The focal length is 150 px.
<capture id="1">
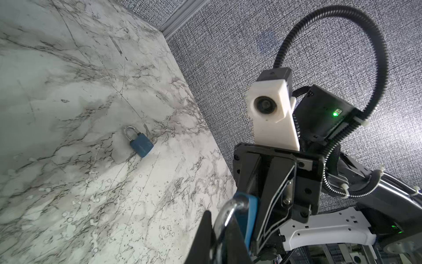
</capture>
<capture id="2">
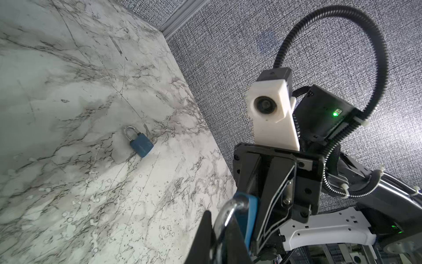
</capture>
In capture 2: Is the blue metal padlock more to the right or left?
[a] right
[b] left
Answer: b
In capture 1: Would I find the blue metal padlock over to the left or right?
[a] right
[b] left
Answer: b
